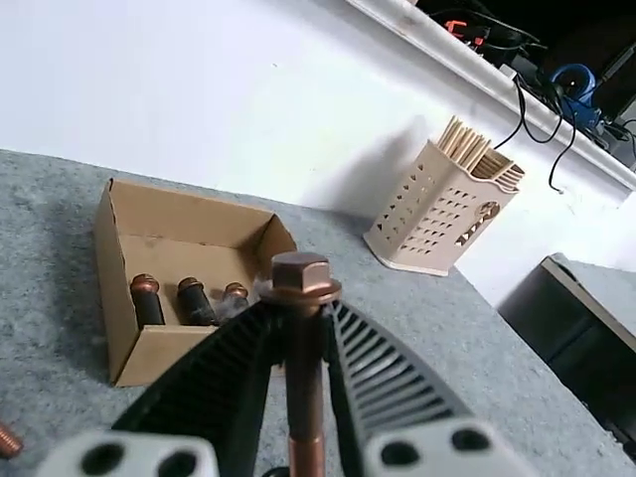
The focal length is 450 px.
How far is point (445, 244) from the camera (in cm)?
64.0
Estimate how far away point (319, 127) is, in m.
0.556
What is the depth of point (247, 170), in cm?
54.6
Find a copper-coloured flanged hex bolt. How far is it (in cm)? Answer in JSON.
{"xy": [193, 300], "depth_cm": 34.1}
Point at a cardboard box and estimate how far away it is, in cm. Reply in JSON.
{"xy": [171, 236], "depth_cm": 40.6}
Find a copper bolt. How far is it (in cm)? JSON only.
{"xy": [10, 441], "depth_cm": 21.4}
